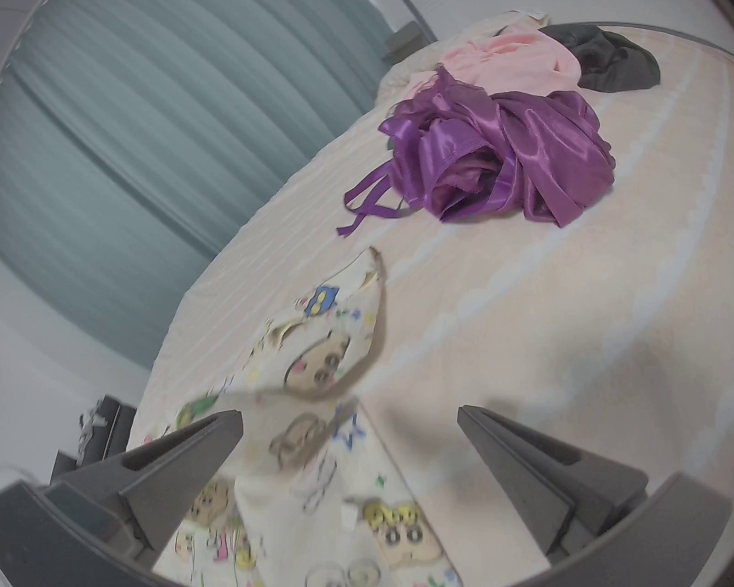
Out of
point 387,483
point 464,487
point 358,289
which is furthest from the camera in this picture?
point 358,289

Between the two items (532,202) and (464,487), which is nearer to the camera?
(464,487)

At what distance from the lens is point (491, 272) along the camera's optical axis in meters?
0.16

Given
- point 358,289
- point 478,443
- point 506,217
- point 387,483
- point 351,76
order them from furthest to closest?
point 351,76 > point 358,289 > point 506,217 > point 387,483 > point 478,443

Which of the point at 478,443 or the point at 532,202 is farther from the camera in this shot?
the point at 532,202

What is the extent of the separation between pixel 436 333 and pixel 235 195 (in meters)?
1.46

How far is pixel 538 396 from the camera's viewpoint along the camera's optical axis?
0.332 ft

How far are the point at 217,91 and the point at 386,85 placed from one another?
872mm

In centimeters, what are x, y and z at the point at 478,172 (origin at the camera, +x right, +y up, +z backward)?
(9.1, 9.6, -17.0)

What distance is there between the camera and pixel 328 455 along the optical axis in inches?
5.73

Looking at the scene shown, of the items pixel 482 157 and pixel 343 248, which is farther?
pixel 343 248

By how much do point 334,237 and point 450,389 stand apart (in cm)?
26.5

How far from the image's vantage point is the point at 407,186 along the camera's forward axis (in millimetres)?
248

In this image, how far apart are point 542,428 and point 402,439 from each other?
77 mm

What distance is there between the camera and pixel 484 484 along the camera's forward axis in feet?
0.30

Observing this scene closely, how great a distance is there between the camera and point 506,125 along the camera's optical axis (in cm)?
14.4

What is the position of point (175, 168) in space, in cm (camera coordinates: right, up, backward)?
(-106.3, 72.1, -98.9)

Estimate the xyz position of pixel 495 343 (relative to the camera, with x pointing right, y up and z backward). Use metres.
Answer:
(0.076, -0.029, -0.131)

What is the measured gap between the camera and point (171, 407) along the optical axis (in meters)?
0.38

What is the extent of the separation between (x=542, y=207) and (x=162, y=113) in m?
1.65

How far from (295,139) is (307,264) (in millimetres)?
1185

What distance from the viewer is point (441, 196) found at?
0.19 metres

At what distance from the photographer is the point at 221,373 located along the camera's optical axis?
0.31m
